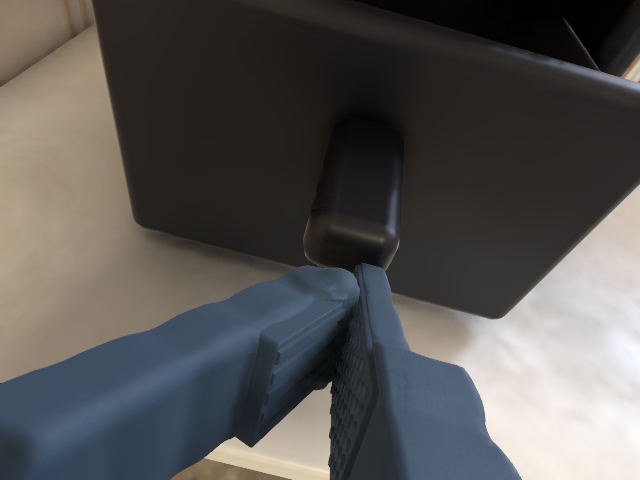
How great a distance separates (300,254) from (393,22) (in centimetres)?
13.8

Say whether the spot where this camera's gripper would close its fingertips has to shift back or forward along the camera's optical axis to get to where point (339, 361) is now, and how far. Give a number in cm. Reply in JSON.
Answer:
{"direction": "back", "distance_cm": 2.7}

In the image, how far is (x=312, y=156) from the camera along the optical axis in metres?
0.198

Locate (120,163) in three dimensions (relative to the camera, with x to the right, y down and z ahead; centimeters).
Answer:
(-15.3, -5.9, 31.8)

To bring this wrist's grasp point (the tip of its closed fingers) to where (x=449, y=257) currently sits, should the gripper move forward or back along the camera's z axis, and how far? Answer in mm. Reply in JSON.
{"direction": "forward", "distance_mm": 89}

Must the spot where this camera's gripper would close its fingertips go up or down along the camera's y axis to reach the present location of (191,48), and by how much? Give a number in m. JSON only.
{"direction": "up", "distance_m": 0.100}

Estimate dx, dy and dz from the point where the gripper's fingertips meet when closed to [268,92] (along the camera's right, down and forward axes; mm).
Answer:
(-30, -85, 35)

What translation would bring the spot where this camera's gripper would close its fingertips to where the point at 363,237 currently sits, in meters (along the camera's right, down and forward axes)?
(0.006, -0.022, -0.011)

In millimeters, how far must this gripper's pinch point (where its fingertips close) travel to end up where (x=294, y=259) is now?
116

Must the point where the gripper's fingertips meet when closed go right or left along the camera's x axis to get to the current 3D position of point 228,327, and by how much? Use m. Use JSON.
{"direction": "left", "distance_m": 0.026}

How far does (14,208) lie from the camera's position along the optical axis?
0.272 meters

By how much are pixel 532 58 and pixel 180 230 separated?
0.665 feet

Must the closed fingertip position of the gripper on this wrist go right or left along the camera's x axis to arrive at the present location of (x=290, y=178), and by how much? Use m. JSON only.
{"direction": "left", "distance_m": 0.023}

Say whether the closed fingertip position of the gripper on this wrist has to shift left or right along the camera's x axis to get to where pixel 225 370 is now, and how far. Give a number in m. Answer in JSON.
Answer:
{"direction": "left", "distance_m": 0.026}

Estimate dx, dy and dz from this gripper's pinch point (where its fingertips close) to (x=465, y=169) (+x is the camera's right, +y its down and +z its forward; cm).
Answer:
(5.9, -5.4, 4.6)

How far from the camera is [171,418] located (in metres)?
0.069

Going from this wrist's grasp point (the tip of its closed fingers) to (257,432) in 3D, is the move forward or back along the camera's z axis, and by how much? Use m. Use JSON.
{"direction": "back", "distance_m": 0.052}

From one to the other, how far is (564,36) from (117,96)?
24.8cm

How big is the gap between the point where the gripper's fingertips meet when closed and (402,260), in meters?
0.106

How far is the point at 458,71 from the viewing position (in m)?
0.158
